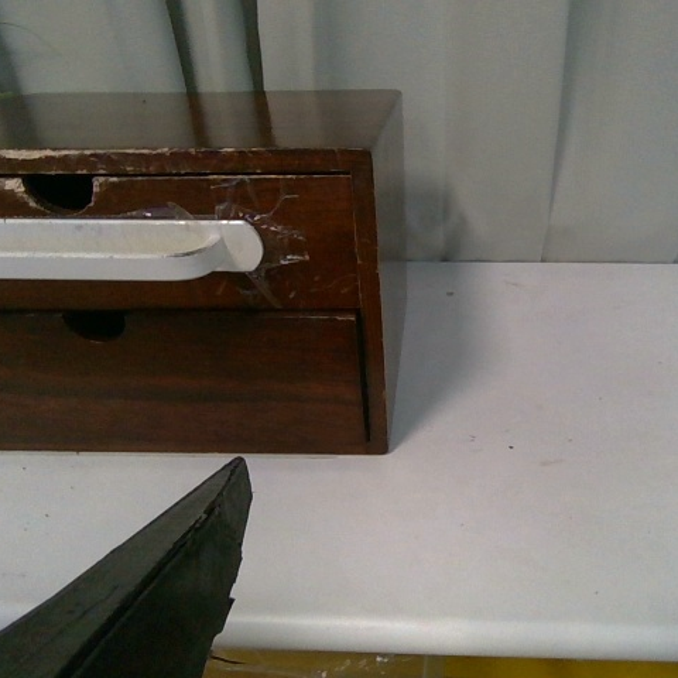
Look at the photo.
Compute the lateral displacement of the handle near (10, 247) from the center of the fingertips.
a) 23.1cm left
b) 23.1cm right
Answer:
a)
At what distance from the camera does the handle appear?
a) 65.2cm
b) 29.9cm
Answer:
b)
